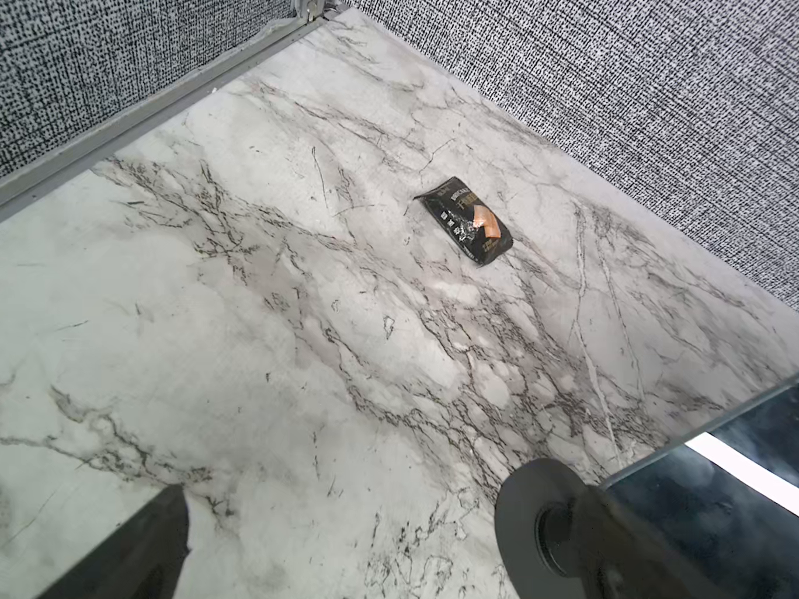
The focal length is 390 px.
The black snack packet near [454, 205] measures 3.6 cm across.
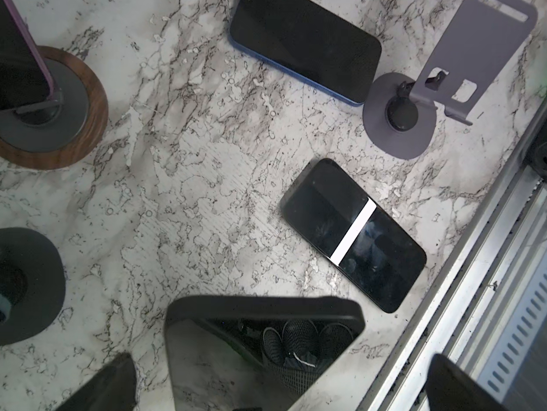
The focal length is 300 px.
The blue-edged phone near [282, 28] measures 7.2 cm across.
